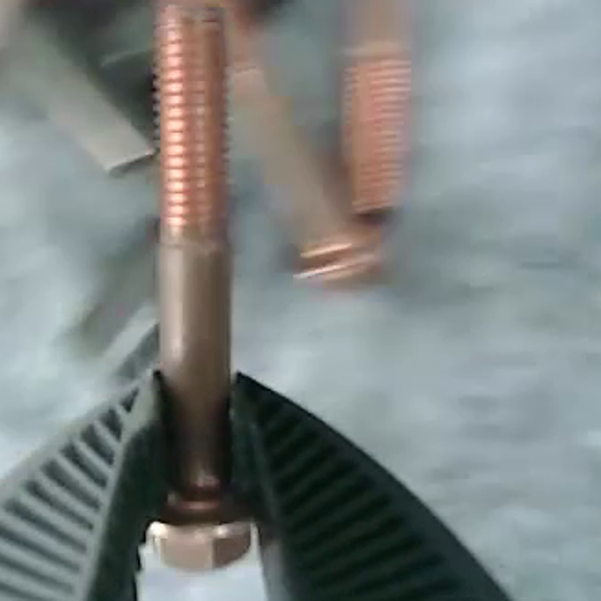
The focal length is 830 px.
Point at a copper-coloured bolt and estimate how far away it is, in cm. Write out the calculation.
Pixel: (200, 533)
Endpoints: (200, 8), (200, 566)
Size in pixels = 566 - 8 = 558 px
True size ≈ 7.9 cm
Distance from the camera = focal length · true size / size in pixels = 830 · 7.9 / 558 = 11.8 cm
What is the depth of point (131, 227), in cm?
16.4
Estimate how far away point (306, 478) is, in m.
0.10
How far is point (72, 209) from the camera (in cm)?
16.6
